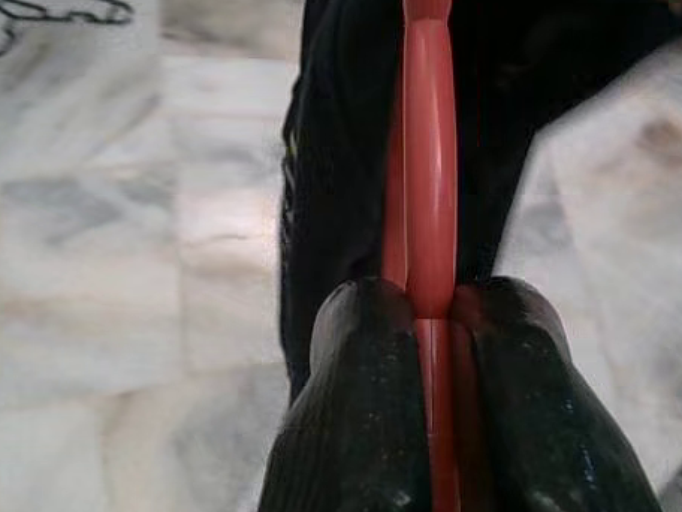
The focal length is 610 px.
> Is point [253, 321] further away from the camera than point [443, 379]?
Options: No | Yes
Yes
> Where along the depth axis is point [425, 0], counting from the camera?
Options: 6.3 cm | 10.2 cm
10.2 cm
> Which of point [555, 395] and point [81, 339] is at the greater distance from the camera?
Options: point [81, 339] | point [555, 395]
point [81, 339]
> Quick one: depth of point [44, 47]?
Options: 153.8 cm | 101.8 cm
101.8 cm
